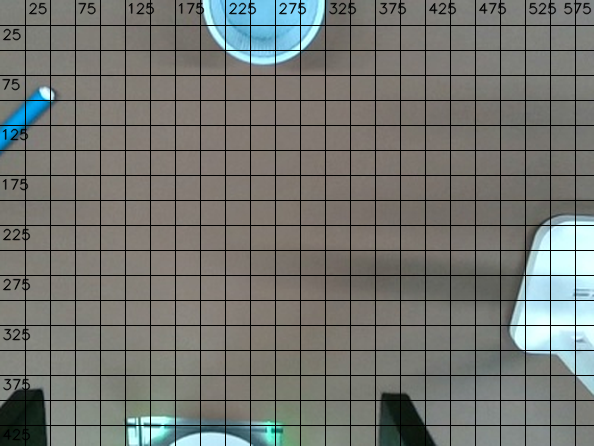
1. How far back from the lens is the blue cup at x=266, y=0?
Looks like 490 millimetres.
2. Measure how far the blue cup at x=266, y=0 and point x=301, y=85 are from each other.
Straight line: 85 millimetres.
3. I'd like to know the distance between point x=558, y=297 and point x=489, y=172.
Around 164 millimetres.
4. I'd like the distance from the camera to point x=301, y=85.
The depth is 533 millimetres.
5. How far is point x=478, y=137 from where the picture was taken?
I'd say 567 millimetres.
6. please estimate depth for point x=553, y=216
Around 610 millimetres.
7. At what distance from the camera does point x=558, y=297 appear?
Around 631 millimetres.
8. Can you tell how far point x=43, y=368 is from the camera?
663 millimetres or so.
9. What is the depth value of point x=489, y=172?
Looks like 584 millimetres.
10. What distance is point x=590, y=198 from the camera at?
It's 603 millimetres away.
